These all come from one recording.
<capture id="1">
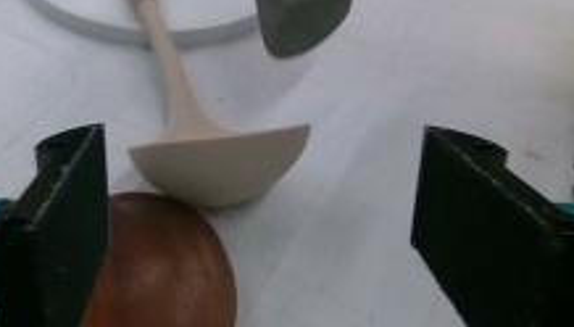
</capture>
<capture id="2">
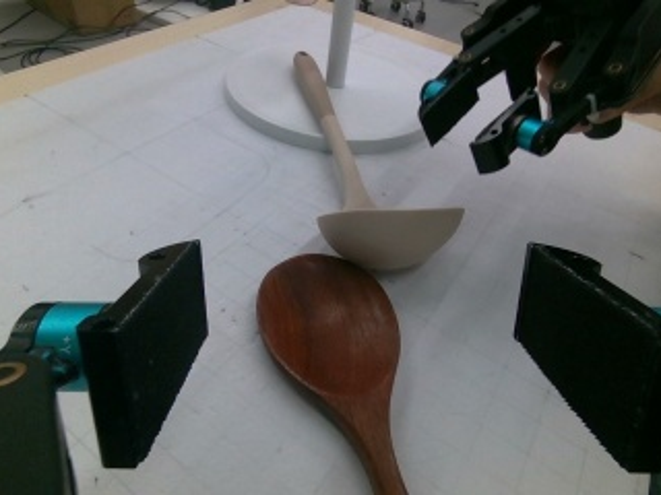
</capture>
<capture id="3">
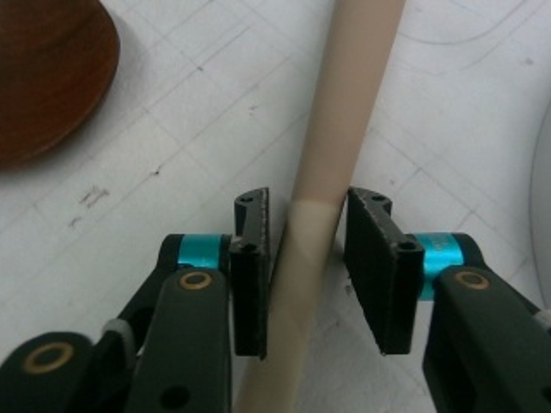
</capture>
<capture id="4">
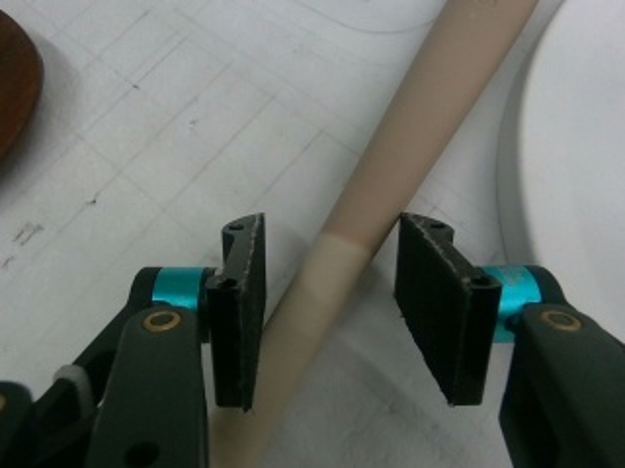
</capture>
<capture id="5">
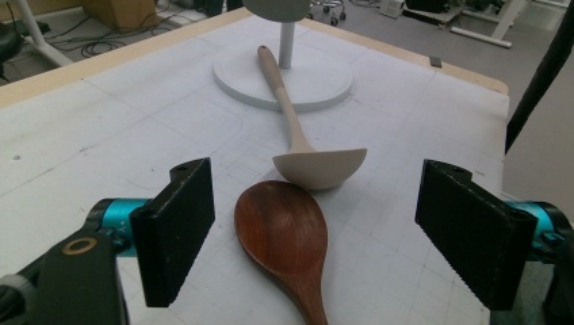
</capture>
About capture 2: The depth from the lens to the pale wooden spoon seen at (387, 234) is twenty-four centimetres.
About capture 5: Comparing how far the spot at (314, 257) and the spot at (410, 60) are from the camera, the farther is the spot at (410, 60).
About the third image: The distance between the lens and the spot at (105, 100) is thirteen centimetres.
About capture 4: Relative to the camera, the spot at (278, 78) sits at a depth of thirteen centimetres.
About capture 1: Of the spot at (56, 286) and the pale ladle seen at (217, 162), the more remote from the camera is the pale ladle seen at (217, 162).
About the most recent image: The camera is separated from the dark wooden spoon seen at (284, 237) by twenty-four centimetres.
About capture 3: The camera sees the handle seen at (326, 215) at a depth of nine centimetres.
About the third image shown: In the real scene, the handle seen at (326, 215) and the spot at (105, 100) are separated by nine centimetres, point to point.
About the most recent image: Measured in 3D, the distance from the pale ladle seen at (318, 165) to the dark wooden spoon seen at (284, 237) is six centimetres.
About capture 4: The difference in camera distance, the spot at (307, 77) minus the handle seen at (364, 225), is four centimetres.
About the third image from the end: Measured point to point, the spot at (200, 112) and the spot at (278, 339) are eight centimetres apart.
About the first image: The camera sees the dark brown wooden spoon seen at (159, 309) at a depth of twenty-four centimetres.
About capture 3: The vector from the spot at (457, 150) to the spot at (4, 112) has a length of fifteen centimetres.
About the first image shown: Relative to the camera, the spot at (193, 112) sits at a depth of thirty-one centimetres.
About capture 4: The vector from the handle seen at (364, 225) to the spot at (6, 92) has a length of eleven centimetres.
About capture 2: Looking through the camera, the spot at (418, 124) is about forty centimetres away.
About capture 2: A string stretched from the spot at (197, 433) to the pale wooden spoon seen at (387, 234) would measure thirteen centimetres.
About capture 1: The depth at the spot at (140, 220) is twenty-six centimetres.
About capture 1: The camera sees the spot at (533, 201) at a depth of eight centimetres.
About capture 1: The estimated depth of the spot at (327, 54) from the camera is thirty-nine centimetres.
